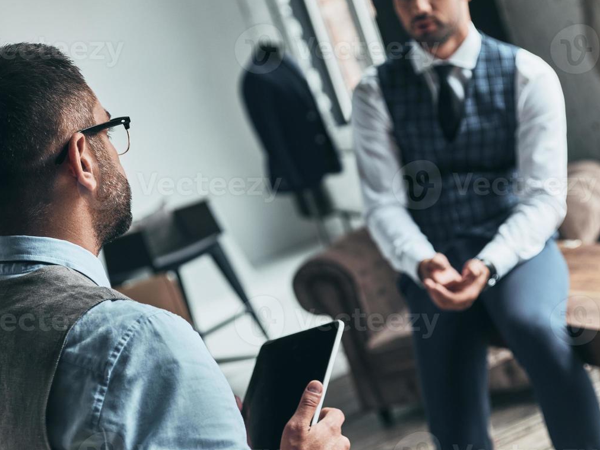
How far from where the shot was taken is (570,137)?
2820mm

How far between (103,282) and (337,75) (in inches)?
176

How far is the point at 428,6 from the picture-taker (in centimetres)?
184

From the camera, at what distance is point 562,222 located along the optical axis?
2379mm

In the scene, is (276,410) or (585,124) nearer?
(276,410)

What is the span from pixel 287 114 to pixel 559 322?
274cm

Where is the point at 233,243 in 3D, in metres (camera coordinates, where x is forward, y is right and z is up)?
(5.19, -0.45, -0.12)

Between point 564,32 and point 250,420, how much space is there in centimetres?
203

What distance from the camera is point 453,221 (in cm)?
189

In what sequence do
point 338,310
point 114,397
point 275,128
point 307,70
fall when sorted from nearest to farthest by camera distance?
point 114,397 → point 338,310 → point 275,128 → point 307,70

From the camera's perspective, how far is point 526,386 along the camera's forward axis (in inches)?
101

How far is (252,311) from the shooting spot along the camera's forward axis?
389cm

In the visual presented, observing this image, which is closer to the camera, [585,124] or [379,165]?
[379,165]

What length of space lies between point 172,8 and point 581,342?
16.3 ft

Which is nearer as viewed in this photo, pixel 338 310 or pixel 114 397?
pixel 114 397

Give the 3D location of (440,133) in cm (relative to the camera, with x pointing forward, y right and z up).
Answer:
(189, 34, 22)

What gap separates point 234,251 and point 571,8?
117 inches

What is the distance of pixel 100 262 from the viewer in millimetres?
917

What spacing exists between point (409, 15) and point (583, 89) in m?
1.06

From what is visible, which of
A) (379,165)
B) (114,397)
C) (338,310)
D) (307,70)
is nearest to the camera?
(114,397)

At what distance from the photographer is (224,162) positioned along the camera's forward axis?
241 inches

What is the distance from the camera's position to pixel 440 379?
5.71 feet

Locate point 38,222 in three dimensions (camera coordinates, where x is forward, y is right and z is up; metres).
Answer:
(0.86, -0.29, 0.00)
